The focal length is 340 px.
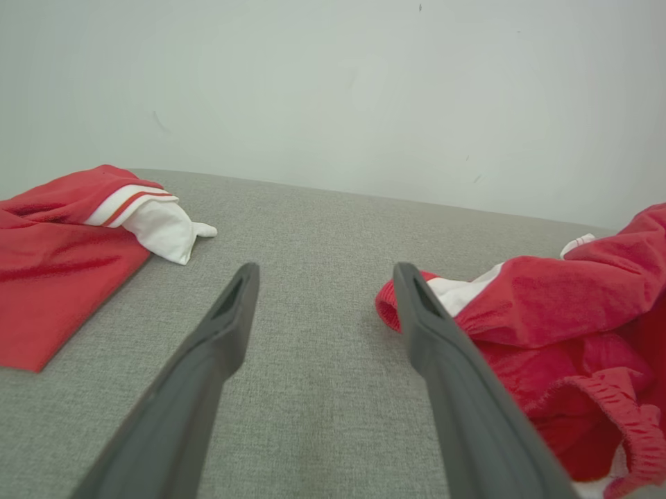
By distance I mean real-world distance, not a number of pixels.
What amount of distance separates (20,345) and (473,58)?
2.022 ft

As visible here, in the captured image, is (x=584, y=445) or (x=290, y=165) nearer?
(x=584, y=445)

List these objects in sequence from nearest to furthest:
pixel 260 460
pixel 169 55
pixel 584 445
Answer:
pixel 260 460 → pixel 584 445 → pixel 169 55

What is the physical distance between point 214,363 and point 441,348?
5.0 cm

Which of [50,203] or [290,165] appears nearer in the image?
[50,203]

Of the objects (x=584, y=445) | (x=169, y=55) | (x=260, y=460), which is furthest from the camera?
(x=169, y=55)

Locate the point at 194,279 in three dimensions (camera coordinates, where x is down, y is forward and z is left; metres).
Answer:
(0.021, 0.234, 0.098)

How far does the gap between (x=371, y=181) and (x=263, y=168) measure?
19.0cm

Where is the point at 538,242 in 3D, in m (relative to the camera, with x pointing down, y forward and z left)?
(-0.008, 0.378, -0.227)

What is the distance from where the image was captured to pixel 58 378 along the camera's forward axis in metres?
0.165

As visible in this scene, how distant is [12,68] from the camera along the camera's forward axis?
1.558ft

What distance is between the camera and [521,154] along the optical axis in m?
0.590

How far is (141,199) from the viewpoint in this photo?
0.693ft

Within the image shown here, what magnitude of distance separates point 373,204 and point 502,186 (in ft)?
1.139

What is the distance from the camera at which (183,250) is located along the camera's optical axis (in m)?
0.244

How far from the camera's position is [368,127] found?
552 mm

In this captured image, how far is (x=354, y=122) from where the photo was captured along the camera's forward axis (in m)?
0.548

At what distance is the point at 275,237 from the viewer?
0.295 meters

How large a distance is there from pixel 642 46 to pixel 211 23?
0.666 meters

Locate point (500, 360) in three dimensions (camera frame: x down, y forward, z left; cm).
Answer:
(6.6, 20.2, -9.8)

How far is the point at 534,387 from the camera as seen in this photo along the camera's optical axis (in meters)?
0.194

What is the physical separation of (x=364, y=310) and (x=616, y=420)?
0.451 ft
